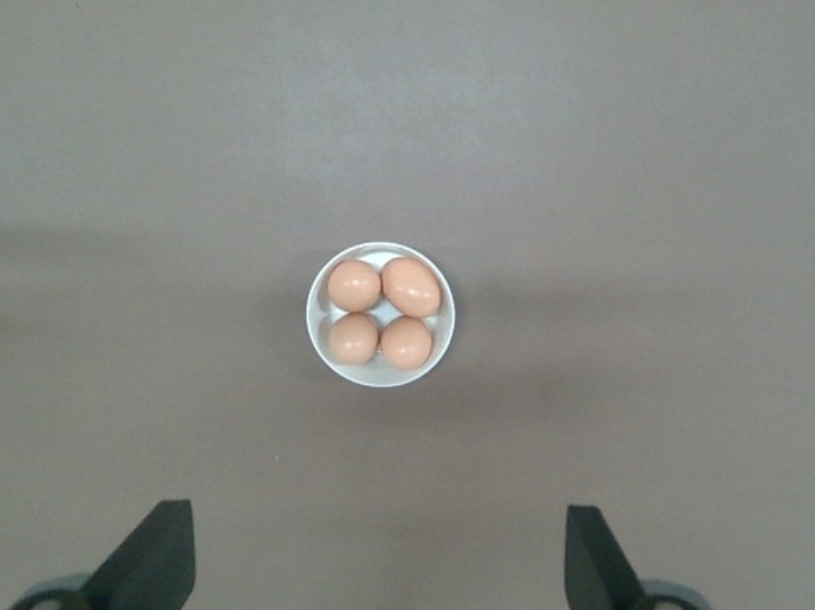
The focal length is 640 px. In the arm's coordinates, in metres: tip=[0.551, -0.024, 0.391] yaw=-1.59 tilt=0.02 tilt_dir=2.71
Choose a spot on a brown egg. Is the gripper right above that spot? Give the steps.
Brown egg: pixel (410, 286)
Going straight down, the gripper lands at: (413, 305)
Offset right in the image ≈ -0.002 m
Offset up in the image ≈ 0.016 m
Image right, in the arm's axes = (cos(yaw), sin(yaw)) = (cos(-1.59), sin(-1.59)) = (-0.019, -1.000)
Image up, in the arm's axes = (-sin(yaw), cos(yaw)) = (1.000, -0.019)
Move = offset right · image right + offset up · image up = -0.002 · (-0.019, -1.000) + 0.016 · (1.000, -0.019) = (0.016, 0.002) m
Goal = tip + move = (0.551, -0.024) + (0.016, 0.002) = (0.567, -0.022) m
Length of the move = √(0.016² + 0.002²) = 0.016 m
Lined up (within 0.02 m)? 0.016 < 0.02, so yes
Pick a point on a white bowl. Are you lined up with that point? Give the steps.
White bowl: pixel (377, 373)
Going straight down, the gripper lands at: (413, 305)
Offset right in the image ≈ -0.030 m
Offset up in the image ≈ -0.056 m
Image right, in the arm's axes = (cos(yaw), sin(yaw)) = (cos(-1.59), sin(-1.59)) = (-0.019, -1.000)
Image up, in the arm's axes = (-sin(yaw), cos(yaw)) = (1.000, -0.019)
Move = offset right · image right + offset up · image up = -0.030 · (-0.019, -1.000) + (-0.056) · (1.000, -0.019) = (-0.055, 0.031) m
Goal = tip + move = (0.551, -0.024) + (-0.055, 0.031) = (0.496, 0.007) m
Length of the move = √((-0.055)² + 0.031²) = 0.063 m
Lined up (within 0.02 m)? 0.063 ≥ 0.02, so no
